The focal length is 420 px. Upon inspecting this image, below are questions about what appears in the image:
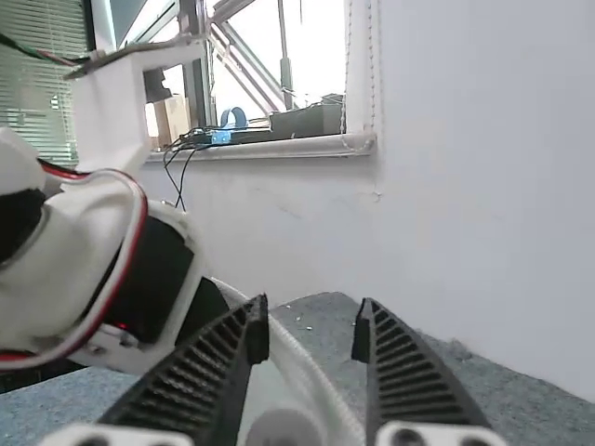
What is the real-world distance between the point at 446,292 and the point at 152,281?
48.8cm

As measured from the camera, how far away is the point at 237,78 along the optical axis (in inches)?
49.20

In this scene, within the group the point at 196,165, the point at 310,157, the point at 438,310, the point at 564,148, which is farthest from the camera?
the point at 196,165

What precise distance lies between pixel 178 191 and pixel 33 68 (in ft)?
6.228

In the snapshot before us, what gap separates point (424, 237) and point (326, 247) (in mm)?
230

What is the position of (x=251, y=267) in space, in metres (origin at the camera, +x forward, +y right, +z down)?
(1.030, -0.134, 0.108)

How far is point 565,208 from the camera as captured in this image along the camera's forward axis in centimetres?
43.7

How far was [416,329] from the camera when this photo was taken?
62.1 centimetres

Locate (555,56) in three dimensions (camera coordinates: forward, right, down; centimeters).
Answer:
(42.1, 25.1, -16.8)

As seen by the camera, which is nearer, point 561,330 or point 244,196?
point 561,330

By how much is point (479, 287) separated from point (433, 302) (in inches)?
3.08

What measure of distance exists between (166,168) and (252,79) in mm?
451

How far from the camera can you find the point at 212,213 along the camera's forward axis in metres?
1.176

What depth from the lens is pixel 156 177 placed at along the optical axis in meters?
1.493

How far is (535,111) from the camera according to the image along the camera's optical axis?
1.472 feet

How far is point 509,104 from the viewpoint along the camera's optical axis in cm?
46.9

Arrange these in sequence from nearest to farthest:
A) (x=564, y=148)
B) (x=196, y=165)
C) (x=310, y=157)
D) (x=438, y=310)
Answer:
(x=564, y=148)
(x=438, y=310)
(x=310, y=157)
(x=196, y=165)

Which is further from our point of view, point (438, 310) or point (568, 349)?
point (438, 310)

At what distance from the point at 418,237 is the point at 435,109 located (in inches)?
7.01

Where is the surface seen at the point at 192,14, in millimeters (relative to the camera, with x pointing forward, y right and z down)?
(1385, -372, -688)

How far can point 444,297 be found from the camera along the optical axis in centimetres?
57.6

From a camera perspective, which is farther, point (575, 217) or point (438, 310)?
point (438, 310)

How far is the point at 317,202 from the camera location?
0.788 meters
